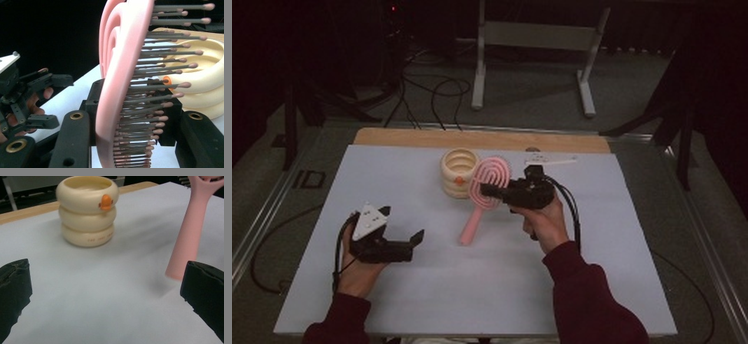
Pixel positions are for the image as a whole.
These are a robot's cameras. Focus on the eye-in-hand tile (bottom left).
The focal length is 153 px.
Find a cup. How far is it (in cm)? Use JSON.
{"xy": [88, 211], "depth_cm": 22.7}
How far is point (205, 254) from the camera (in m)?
0.271
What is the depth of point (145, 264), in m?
0.250
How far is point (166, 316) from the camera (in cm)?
18.6
